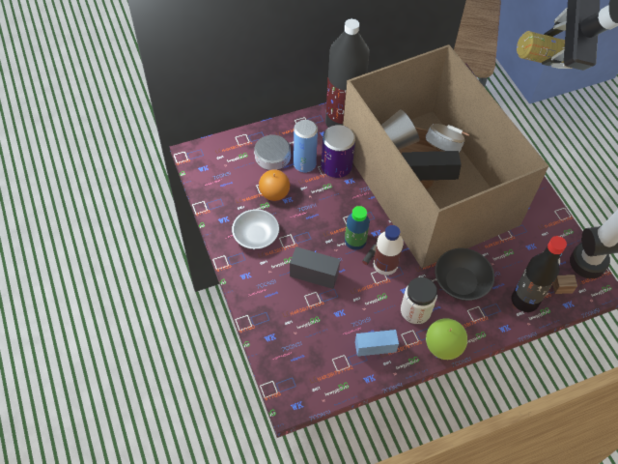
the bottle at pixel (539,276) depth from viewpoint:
4.8 feet
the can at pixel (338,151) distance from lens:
5.4 feet
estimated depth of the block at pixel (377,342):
4.9 feet
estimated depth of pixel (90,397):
7.7 feet
